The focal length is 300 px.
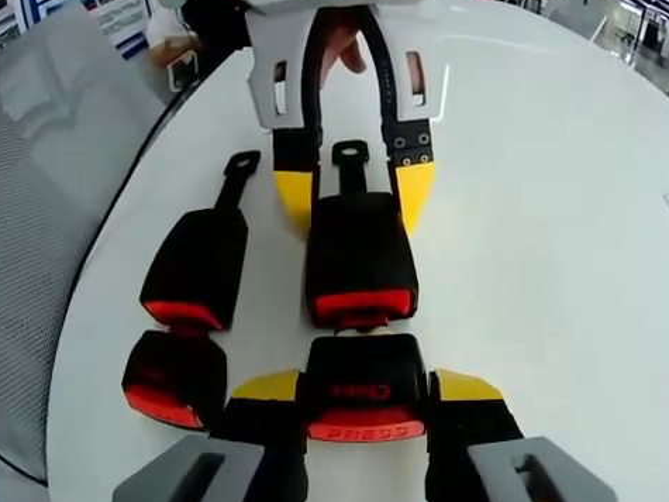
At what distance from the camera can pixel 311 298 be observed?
13.3 centimetres

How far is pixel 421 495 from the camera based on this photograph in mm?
95

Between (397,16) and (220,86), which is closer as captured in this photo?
(397,16)

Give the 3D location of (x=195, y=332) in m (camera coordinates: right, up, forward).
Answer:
(-0.074, -0.043, 0.142)

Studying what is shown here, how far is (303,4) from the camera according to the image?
3.79 inches

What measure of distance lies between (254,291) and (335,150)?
0.419 ft

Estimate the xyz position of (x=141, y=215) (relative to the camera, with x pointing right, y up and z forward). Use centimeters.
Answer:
(-16.9, 3.0, 21.9)

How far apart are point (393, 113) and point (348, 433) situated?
14.7 centimetres

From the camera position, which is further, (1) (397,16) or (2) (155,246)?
(2) (155,246)

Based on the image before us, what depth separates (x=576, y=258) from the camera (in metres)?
0.155

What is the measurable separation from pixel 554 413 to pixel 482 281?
8.8 cm

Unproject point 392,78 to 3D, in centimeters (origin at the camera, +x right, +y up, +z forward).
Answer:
(2.7, 8.4, 12.6)

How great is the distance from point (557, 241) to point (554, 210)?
0.032 meters

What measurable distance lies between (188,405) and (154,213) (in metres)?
0.175

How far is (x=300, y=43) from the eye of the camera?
112 mm

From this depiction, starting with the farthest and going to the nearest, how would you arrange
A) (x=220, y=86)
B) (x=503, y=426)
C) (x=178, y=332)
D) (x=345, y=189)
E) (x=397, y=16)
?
(x=220, y=86), (x=345, y=189), (x=178, y=332), (x=397, y=16), (x=503, y=426)

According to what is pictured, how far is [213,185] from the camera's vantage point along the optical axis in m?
0.229

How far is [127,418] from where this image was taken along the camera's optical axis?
0.398 feet

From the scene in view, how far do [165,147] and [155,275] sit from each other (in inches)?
8.42

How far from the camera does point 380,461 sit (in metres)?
0.107

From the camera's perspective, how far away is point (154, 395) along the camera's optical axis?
103mm

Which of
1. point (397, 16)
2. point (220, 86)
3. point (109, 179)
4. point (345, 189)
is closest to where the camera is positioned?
point (397, 16)

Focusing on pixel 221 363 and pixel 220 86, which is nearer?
pixel 221 363
